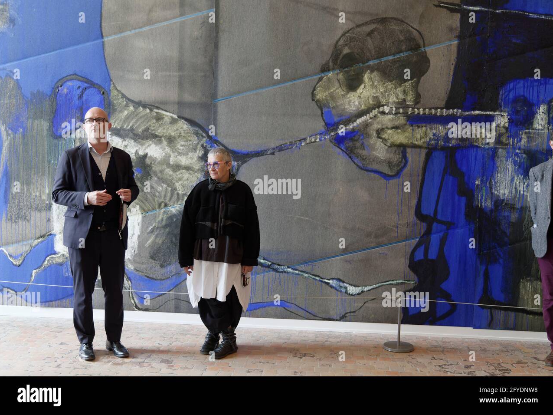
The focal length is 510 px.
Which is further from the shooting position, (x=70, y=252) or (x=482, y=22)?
(x=482, y=22)

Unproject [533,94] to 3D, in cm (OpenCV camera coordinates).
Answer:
(237, -104, 473)

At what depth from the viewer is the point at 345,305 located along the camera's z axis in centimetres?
496

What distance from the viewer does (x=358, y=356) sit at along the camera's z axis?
421 centimetres

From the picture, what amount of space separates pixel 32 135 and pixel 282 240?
2.78 m

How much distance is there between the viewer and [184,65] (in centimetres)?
507

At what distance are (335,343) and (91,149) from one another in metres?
2.63

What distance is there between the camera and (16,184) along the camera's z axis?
17.4 feet

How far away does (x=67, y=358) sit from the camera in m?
3.94

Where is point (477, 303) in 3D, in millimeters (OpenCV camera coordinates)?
(1900, 909, 4847)

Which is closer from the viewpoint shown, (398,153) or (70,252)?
(70,252)

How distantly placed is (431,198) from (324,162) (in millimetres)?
1071

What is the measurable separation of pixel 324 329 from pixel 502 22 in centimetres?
332

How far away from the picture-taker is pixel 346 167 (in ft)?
16.1

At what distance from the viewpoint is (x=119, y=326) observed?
4.06 m

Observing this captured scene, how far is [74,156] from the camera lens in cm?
391

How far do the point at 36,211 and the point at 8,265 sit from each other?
0.65 m

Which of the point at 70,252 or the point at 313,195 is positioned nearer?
the point at 70,252

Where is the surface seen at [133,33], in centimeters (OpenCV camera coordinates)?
(-143, -174, 512)

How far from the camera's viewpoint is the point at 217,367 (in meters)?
3.82

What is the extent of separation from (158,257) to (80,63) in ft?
6.94
